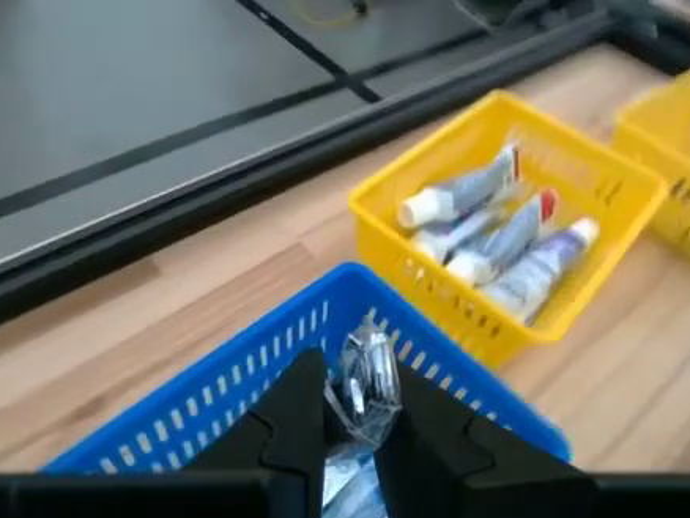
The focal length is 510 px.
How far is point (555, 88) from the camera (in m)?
0.429
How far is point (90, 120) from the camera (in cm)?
167.9
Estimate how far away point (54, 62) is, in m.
1.851
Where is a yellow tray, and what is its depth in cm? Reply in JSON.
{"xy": [610, 189], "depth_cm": 29.3}
